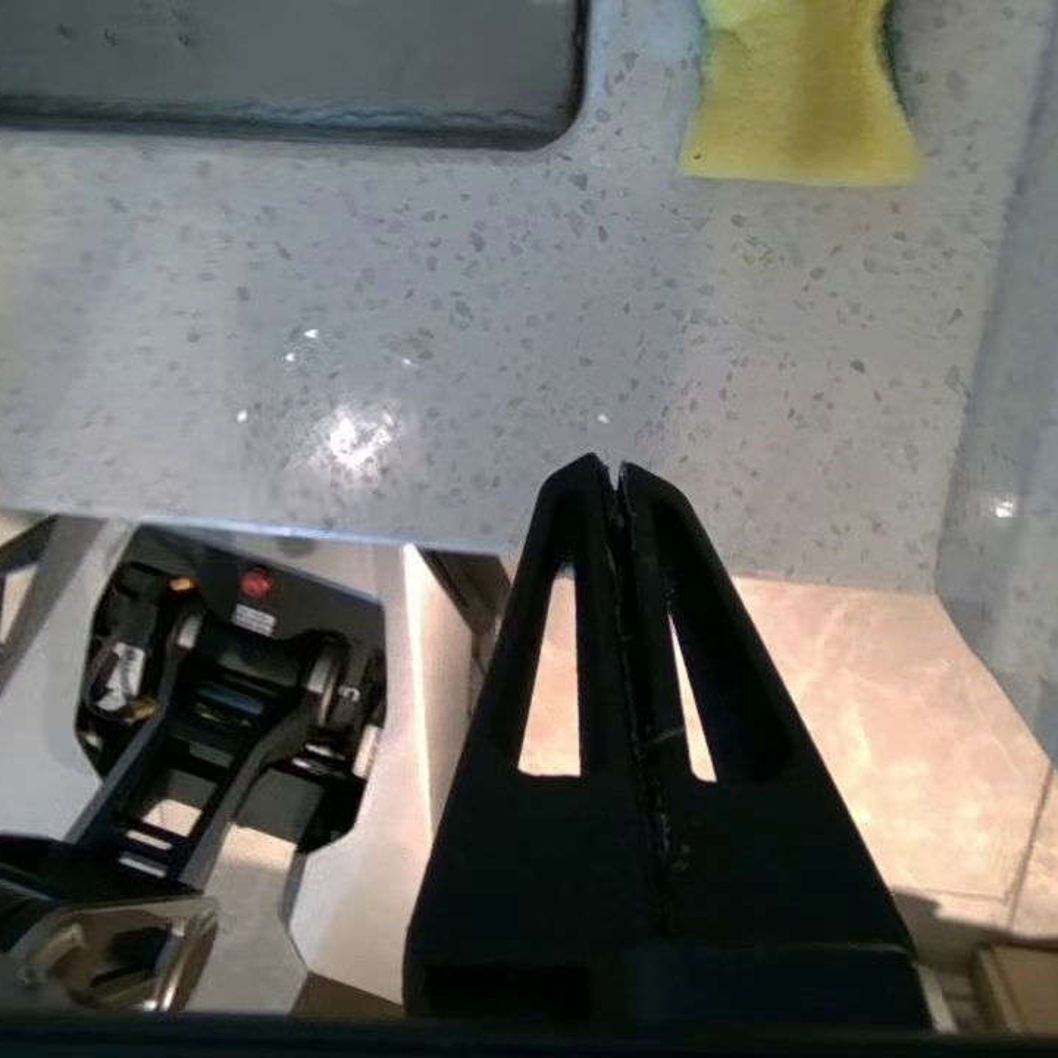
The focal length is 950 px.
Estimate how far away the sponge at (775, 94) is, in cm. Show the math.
True span ≈ 4.2 cm
Edge pixels: (700, 94), (897, 94)
Span in pixels = 897 − 700 = 197 px
Depth = focal length × true span ÷ span in pixels = 950 × 4.2 ÷ 197 = 20.3 cm
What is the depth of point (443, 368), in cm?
24.7
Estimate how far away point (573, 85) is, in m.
0.231
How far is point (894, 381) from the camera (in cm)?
22.9
